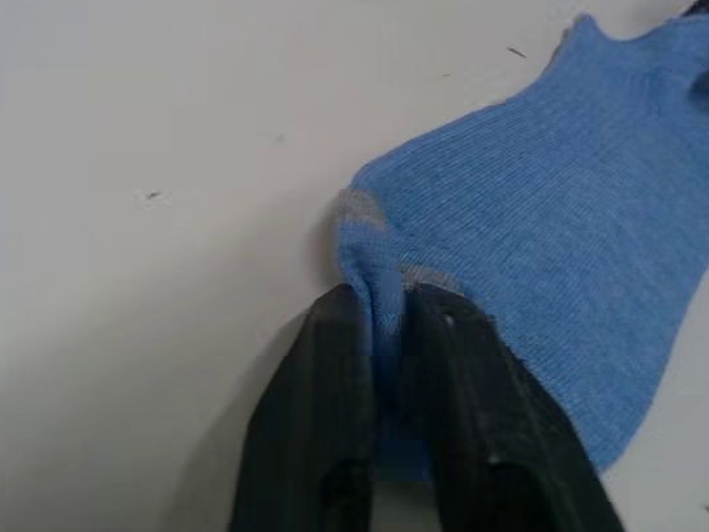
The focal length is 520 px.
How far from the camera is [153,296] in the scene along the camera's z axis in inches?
3.61

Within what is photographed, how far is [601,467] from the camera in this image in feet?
0.335

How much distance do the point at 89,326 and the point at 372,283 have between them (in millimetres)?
50

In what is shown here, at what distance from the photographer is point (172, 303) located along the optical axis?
0.092 meters

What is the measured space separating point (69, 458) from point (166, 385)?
0.66 inches

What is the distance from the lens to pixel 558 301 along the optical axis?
11.9 centimetres

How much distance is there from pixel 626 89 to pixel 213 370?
0.171 meters

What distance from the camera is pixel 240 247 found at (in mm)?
101

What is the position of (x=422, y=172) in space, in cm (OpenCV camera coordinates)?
(1.6, -2.2, 12.1)

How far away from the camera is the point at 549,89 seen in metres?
0.164

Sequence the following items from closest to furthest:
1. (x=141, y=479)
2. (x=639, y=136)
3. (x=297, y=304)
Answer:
1. (x=141, y=479)
2. (x=297, y=304)
3. (x=639, y=136)

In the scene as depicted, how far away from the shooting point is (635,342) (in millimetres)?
119

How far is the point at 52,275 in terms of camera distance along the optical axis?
88 mm

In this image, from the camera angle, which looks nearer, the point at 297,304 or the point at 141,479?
the point at 141,479

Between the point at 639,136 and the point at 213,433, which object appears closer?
the point at 213,433

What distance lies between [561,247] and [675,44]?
0.413ft

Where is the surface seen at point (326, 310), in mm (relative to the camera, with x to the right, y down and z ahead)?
(-5, 7, 83)

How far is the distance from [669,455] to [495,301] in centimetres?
4.4

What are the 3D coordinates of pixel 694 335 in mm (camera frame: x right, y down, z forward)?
(80, 16, 126)

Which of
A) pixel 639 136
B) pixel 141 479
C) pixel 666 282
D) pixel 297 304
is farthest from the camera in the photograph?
pixel 639 136

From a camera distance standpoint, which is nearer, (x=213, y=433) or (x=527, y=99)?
(x=213, y=433)

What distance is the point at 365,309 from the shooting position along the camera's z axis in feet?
0.310
